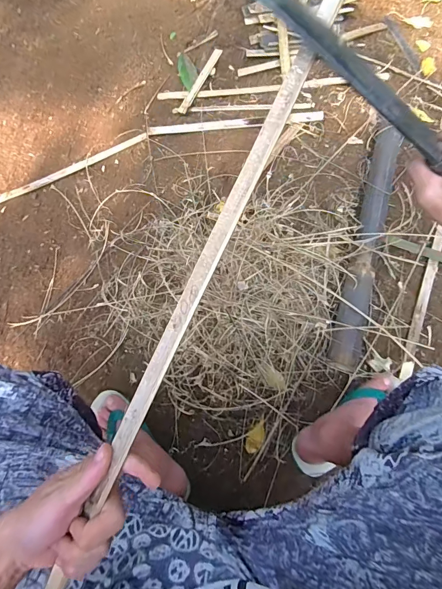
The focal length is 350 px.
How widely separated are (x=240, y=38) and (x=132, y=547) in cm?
119.4

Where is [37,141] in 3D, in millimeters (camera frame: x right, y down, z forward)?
(-552, -467, 993)

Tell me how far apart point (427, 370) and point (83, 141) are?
1.018 m

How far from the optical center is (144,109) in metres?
0.983

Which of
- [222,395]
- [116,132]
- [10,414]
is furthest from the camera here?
[116,132]

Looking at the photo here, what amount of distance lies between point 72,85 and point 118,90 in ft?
0.559

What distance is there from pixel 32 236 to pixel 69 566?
79.9cm

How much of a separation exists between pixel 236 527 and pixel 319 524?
139 millimetres

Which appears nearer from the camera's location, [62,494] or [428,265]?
[62,494]

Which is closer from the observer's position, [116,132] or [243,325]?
[243,325]

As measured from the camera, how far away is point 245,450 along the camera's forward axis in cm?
76.9

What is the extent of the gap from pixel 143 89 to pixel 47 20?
1.859 ft

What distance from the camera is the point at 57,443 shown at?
1.533 feet

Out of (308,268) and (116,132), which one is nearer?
(308,268)

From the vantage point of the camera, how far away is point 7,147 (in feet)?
3.244

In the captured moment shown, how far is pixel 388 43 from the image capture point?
1.003 meters

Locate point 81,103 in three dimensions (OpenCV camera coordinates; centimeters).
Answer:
(-44.0, -60.7, 102.3)

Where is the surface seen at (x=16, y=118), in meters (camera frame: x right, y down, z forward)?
(-0.637, -0.553, 1.015)

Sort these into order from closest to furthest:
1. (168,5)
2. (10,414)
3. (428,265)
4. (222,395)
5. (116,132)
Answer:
(10,414) < (222,395) < (428,265) < (116,132) < (168,5)

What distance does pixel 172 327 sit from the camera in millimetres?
310

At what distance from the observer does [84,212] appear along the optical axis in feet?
3.010

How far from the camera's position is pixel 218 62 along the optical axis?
98.3cm

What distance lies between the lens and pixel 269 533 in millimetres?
485
